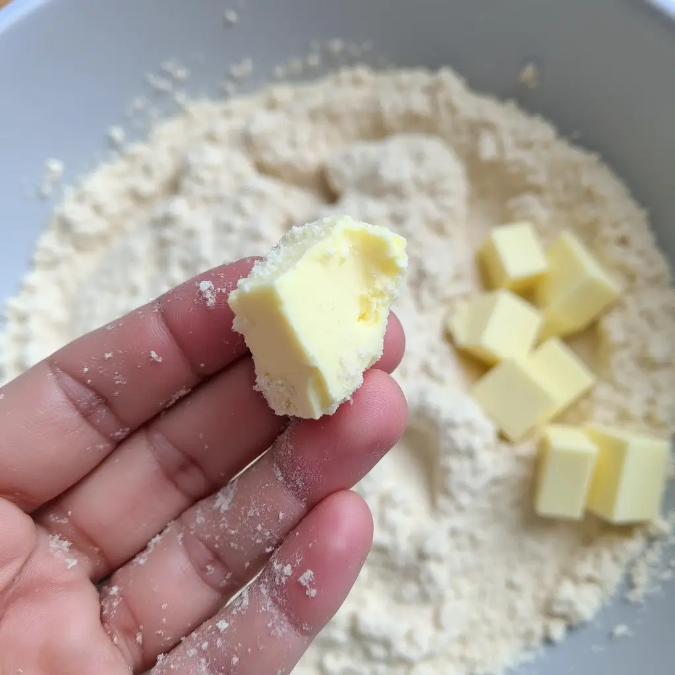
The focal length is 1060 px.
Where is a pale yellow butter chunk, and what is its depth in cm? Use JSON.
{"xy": [318, 312], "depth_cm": 18.3}
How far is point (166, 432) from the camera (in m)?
0.212
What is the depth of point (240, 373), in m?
0.207
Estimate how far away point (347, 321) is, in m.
0.189
